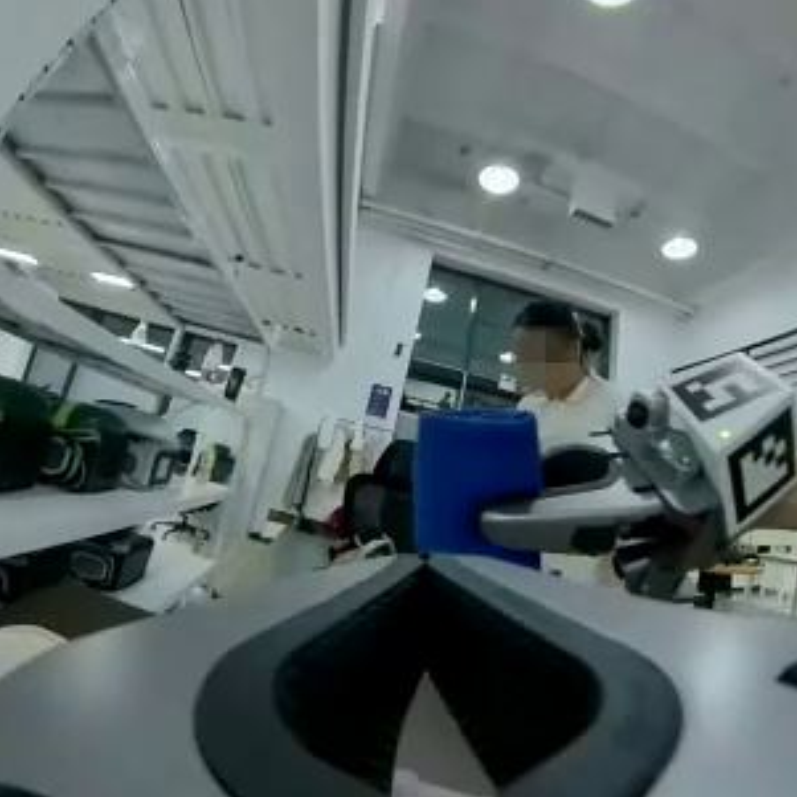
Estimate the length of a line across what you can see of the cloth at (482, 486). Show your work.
Physical span ≈ 7.1 cm
Edge pixels: (414, 484), (541, 489)
Apparent span = √((541 − 414)² + (489 − 484)²) = 127 px
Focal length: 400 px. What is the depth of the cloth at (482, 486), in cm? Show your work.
Distance = focal length × physical span ÷ apparent span = 400 × 7.1 ÷ 127 = 22.4 cm
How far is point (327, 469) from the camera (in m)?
5.012
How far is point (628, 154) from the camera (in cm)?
486.2
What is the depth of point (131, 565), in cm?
121.5
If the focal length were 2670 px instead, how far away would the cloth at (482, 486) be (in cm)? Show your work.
Distance = focal length × physical span ÷ apparent span = 2670 × 7.1 ÷ 127 = 149.3 cm
